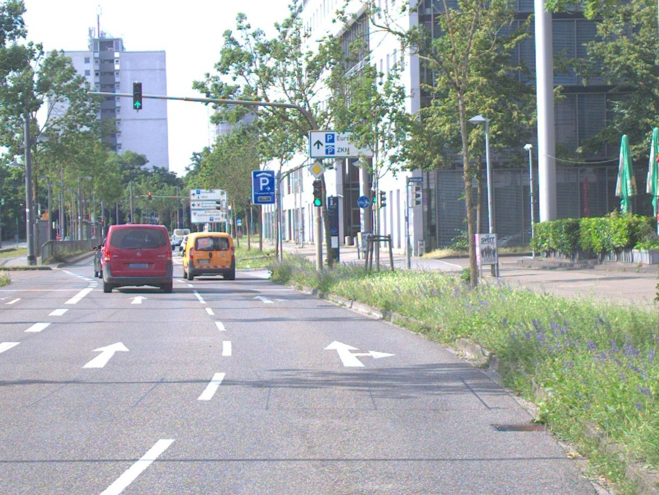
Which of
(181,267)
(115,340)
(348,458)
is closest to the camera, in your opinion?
(348,458)

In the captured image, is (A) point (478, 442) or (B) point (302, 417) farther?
(B) point (302, 417)

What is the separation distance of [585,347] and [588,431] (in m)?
3.44

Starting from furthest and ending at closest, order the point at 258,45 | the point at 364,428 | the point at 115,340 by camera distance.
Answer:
1. the point at 258,45
2. the point at 115,340
3. the point at 364,428

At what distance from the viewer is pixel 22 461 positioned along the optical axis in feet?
36.9

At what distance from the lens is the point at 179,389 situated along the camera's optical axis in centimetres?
1634

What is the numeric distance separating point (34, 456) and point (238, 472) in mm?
1594

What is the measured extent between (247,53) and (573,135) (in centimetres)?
2571

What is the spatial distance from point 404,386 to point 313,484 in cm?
639

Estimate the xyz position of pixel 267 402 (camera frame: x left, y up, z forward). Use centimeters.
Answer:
(53, -132, 1511)

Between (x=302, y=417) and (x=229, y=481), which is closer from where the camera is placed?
(x=229, y=481)

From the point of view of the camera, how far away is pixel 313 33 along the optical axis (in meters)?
55.9

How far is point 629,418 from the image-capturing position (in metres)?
11.7

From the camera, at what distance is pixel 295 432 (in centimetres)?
1303

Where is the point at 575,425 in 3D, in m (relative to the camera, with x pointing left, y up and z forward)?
(-1.82, -1.30, 13.04)

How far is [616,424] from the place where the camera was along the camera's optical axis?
470 inches

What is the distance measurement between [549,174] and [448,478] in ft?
191

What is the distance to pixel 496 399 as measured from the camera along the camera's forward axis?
1548cm

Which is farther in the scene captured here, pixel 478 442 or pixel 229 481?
pixel 478 442

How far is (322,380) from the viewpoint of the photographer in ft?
56.6

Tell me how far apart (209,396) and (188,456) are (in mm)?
4233

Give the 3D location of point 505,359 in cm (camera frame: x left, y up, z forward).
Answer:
(-199, -126, 1996)

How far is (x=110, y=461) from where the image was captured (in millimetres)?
11227
